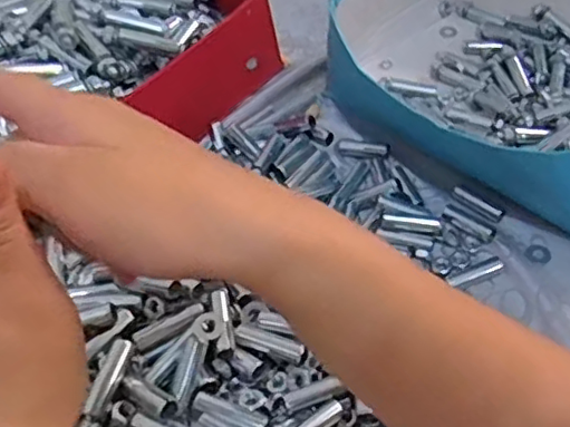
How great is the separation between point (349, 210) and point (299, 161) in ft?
0.193

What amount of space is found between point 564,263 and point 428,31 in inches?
11.07

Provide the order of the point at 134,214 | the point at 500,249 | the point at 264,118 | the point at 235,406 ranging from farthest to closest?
the point at 264,118, the point at 500,249, the point at 235,406, the point at 134,214

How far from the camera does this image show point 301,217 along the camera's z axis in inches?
9.22

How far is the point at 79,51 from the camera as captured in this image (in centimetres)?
47.4

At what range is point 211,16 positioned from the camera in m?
0.572

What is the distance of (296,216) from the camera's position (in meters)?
0.233

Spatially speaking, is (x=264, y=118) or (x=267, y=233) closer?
(x=267, y=233)

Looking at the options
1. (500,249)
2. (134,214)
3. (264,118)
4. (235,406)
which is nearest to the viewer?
(134,214)

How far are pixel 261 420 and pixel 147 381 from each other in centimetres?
6.2

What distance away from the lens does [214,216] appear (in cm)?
22.2

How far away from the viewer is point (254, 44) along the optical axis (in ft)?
1.806

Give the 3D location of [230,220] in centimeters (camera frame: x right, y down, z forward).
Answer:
(-1.6, 0.2, 22.3)

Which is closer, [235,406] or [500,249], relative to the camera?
[235,406]

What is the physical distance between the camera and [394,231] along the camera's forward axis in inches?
17.23

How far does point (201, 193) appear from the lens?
225mm

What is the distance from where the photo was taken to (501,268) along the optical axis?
0.412 m

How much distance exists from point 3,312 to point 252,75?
388mm

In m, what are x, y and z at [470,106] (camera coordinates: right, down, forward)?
(0.152, -0.088, 0.516)

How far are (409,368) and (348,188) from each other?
0.252 metres

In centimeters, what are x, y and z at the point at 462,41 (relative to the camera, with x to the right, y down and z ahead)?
(16.6, -16.1, 58.8)

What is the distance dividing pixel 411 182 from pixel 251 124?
135mm
